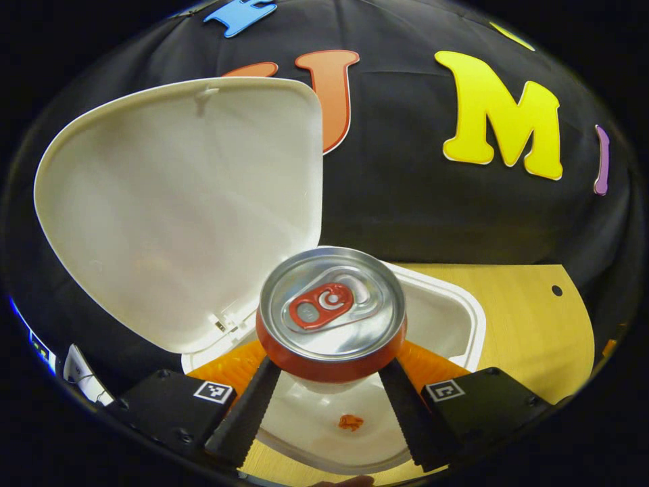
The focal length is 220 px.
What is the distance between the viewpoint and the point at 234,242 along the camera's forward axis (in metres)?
0.141

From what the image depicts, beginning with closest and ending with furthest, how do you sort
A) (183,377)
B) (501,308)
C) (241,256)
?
(183,377) → (241,256) → (501,308)

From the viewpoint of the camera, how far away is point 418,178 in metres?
0.357

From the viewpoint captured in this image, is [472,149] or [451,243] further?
[451,243]

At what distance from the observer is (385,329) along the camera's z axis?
3.19 inches

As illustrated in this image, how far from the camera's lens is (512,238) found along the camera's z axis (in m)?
0.391

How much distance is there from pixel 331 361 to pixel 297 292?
37 mm

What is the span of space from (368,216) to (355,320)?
0.365 metres

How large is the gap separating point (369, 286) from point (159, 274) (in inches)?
4.58

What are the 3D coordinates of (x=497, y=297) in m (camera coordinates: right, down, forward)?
(0.465, 0.163, 0.428)

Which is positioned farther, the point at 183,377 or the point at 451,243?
the point at 451,243

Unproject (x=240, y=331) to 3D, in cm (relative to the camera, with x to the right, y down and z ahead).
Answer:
(-6.6, 7.7, 14.7)

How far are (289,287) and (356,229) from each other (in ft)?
1.220

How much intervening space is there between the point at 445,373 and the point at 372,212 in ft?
1.233

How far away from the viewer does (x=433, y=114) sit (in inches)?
10.97

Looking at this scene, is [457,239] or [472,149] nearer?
[472,149]

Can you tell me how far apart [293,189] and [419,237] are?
1.201ft

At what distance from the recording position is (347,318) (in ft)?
0.279

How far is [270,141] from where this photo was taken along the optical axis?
0.436ft

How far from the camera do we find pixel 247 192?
0.137m

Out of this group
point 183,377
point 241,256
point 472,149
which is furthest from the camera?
point 472,149

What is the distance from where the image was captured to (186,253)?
0.368 feet

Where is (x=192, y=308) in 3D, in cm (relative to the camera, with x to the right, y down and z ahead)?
(-9.0, 4.9, 12.0)
